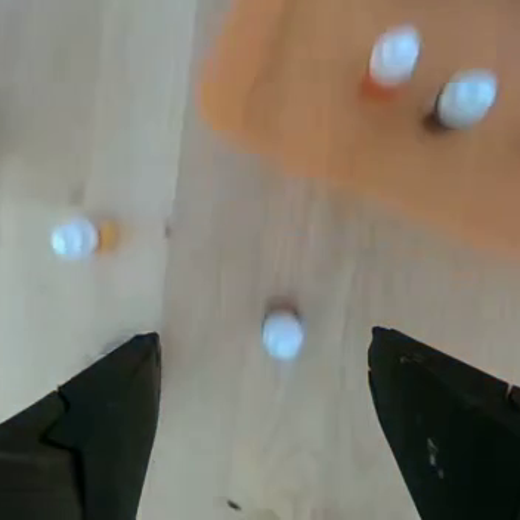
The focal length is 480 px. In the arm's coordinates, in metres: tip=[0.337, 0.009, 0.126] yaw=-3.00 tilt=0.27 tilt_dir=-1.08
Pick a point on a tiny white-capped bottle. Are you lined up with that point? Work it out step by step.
Tiny white-capped bottle: at (282, 336)
Where the gripper would land: (263, 271)
Offset right in the image ≈ 0.009 m
Offset up in the image ≈ -0.027 m
Image right, in the arm's axes = (cos(yaw), sin(yaw)) = (cos(-3.00), sin(-3.00)) = (-0.990, -0.141)
Image up, in the arm's axes = (-sin(yaw), cos(yaw)) = (0.141, -0.990)
Move = offset right × image right + offset up × image up = 0.009 × (-0.990, -0.141) + (-0.027) × (0.141, -0.990) = (-0.013, 0.025) m
Goal = tip + move = (0.337, 0.009) + (-0.013, 0.025) = (0.324, 0.034) m
Distance to move = √((-0.013)² + 0.025²) = 0.028 m
Lined up (within 0.02 m)? 0.028 ≥ 0.02, so no
